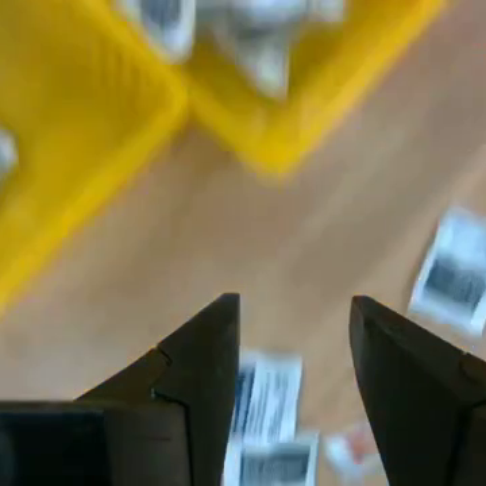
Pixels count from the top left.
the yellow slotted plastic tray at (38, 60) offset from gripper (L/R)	left 9.9 centimetres
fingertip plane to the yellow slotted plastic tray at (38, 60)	9.3 centimetres
